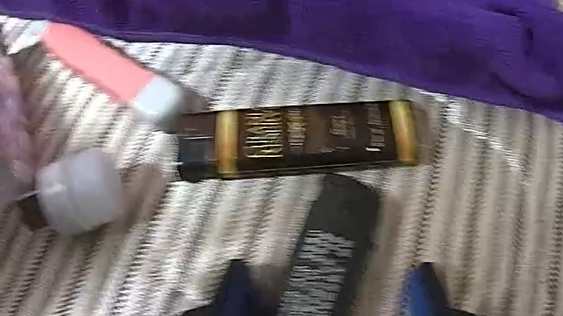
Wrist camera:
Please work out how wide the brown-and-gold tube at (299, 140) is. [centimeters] Just about 2.2 cm.
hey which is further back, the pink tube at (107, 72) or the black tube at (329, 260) The pink tube is deeper.
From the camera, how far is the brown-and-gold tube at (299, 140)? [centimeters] The brown-and-gold tube at (299, 140) sits about 13.7 cm away.
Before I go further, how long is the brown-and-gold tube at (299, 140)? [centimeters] That's around 7.7 cm.
